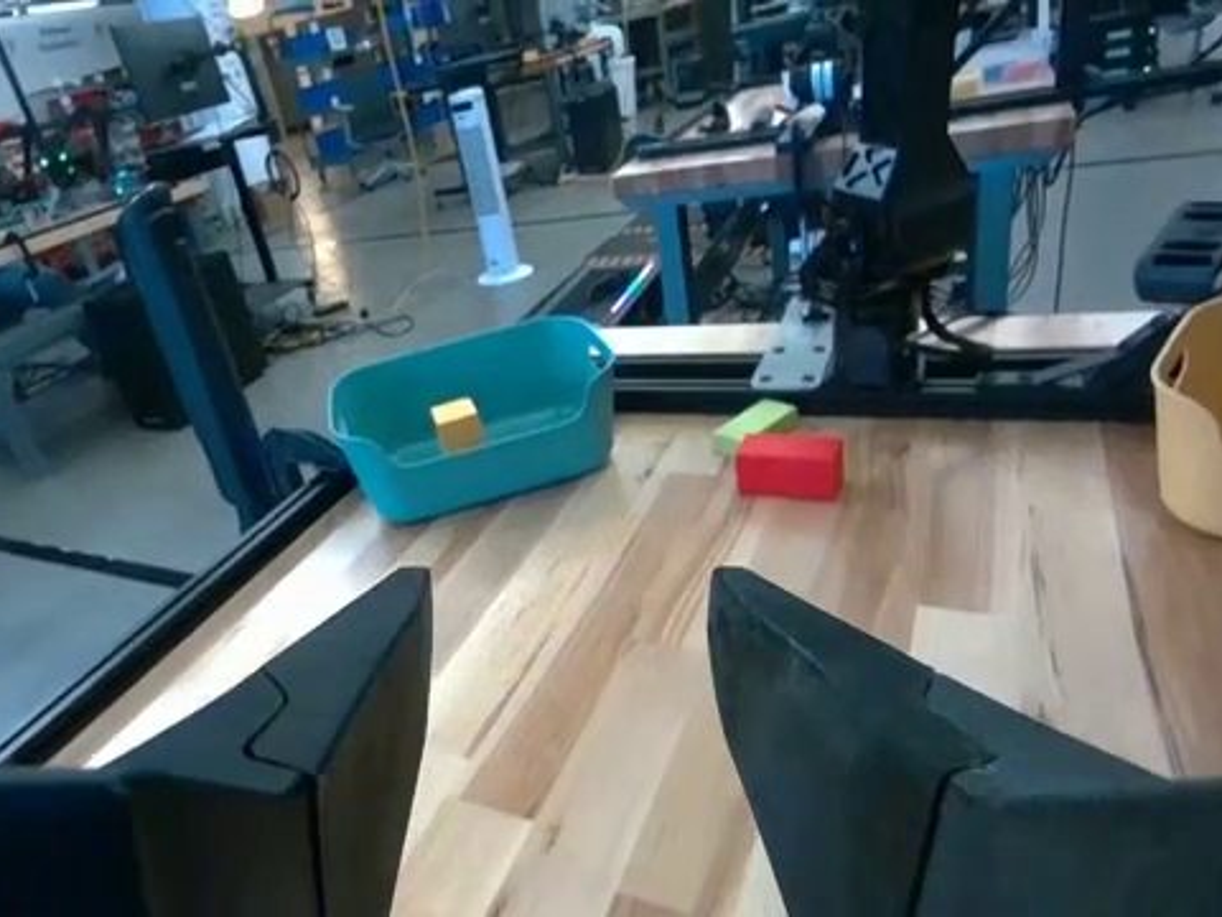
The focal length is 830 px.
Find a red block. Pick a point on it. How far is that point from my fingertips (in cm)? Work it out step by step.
Where the fingertips would meet: pixel (581, 610), depth: about 11.0 cm
Red block: pixel (790, 462), depth: about 50.7 cm
Ahead = object depth - fingertip depth = 50.7 - 11.0 = 39.7 cm
Right of the fingertips: about 16.6 cm
Down from the fingertips: about -2.1 cm
Total distance = sqrt(ahead^2 + right^2 + down^2) = sqrt(39.7^2 + 16.6^2 + (-2.1)^2) = 43.1 cm
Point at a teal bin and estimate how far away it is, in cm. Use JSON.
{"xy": [530, 368], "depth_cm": 67.7}
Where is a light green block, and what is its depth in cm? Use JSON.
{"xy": [772, 416], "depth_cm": 58.2}
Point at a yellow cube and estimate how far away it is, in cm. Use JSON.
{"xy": [456, 419], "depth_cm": 58.4}
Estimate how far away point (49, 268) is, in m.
3.404
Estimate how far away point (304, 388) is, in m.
3.487
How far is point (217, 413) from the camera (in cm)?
197.7
